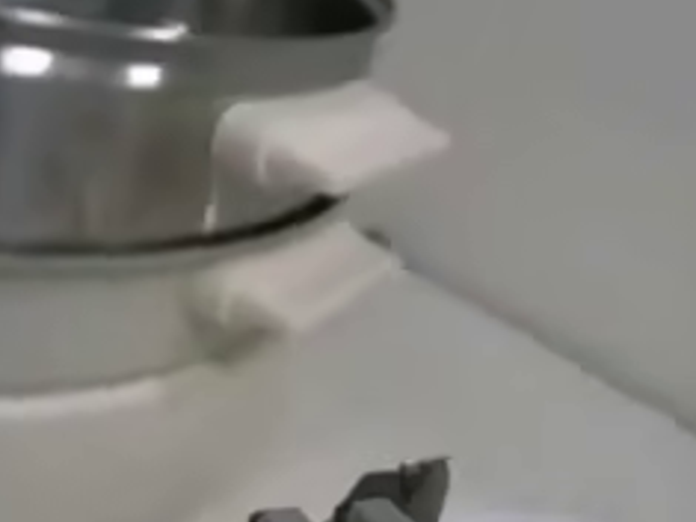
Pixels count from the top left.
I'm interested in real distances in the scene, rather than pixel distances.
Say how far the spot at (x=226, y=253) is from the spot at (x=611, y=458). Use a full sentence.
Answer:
From the spot at (x=226, y=253) to the spot at (x=611, y=458) it is 26.6 centimetres.
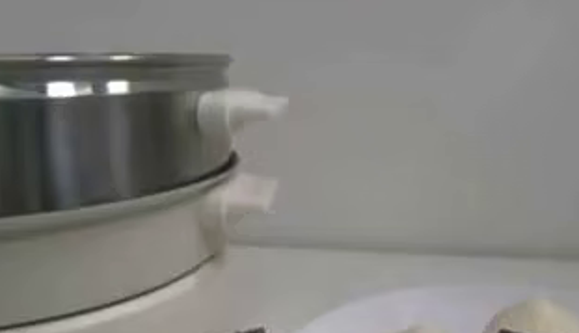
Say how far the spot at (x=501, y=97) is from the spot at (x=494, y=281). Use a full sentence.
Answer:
From the spot at (x=501, y=97) to the spot at (x=494, y=281) it is 19.5 centimetres.
